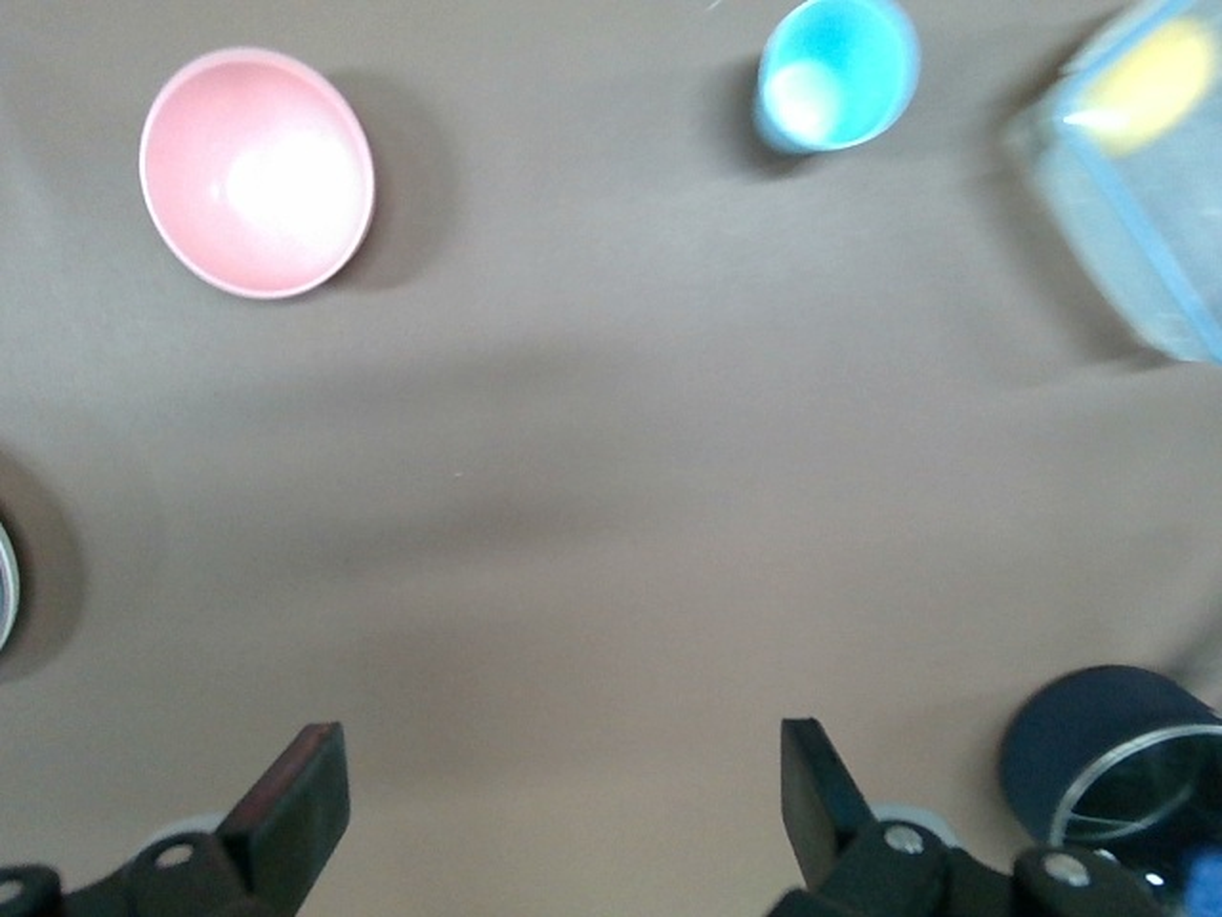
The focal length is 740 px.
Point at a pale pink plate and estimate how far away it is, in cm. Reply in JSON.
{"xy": [256, 167], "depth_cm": 46.7}
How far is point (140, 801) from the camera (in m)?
0.591
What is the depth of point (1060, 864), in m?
0.096
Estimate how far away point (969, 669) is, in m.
0.553
